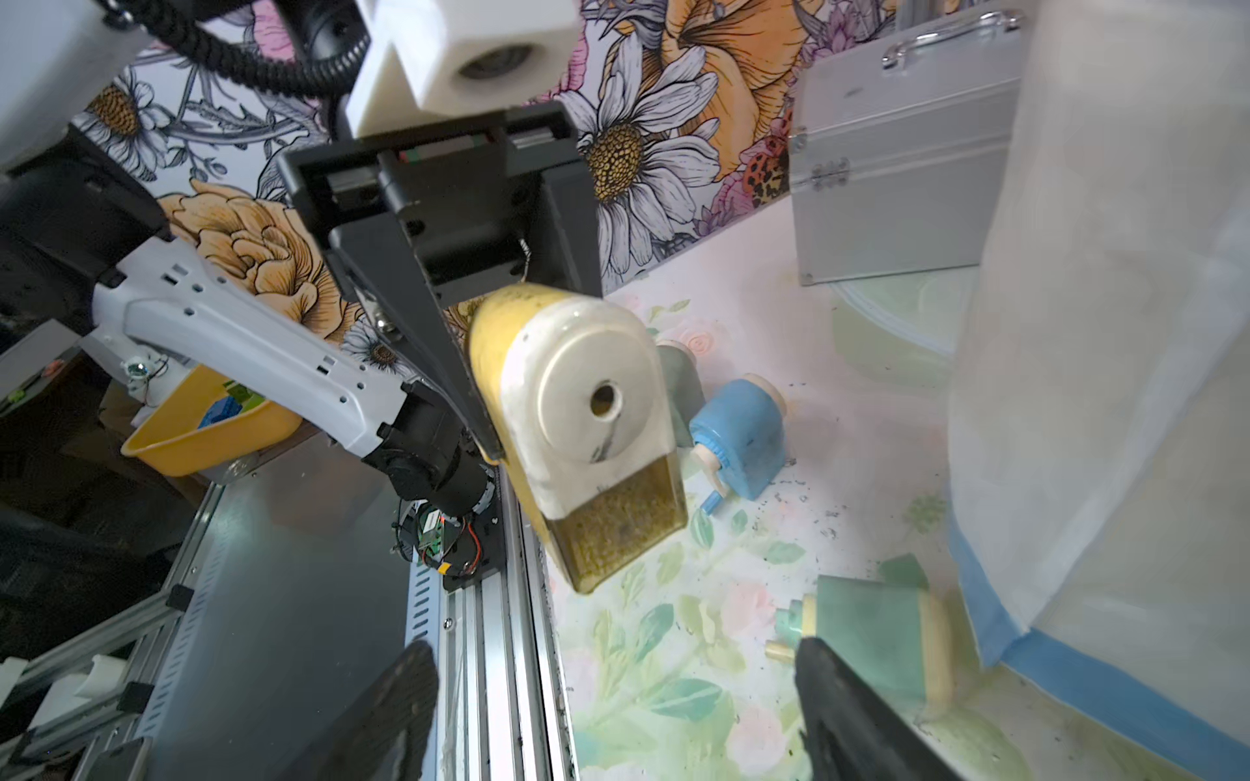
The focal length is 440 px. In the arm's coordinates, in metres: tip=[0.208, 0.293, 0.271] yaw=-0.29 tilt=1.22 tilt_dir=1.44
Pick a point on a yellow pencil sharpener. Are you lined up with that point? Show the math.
Yellow pencil sharpener: pixel (575, 392)
Spot straight below the gripper: (771, 769)
Gap right in the image ≈ -0.002 m
Gap up in the image ≈ 0.053 m
Image right, in the arm's axes = (cos(yaw), sin(yaw)) = (cos(-0.29), sin(-0.29)) = (0.958, -0.286)
Image up, in the arm's axes = (-sin(yaw), cos(yaw)) = (0.286, 0.958)
Move = gap right × image right + gap up × image up = -0.002 × (0.958, -0.286) + 0.053 × (0.286, 0.958) = (0.013, 0.051) m
Goal = tip + move = (0.208, 0.293) + (0.013, 0.051) = (0.221, 0.344) m
Length of the move = √(0.013² + 0.051²) = 0.053 m
Lined up (within 0.02 m)? 0.053 ≥ 0.02, so no
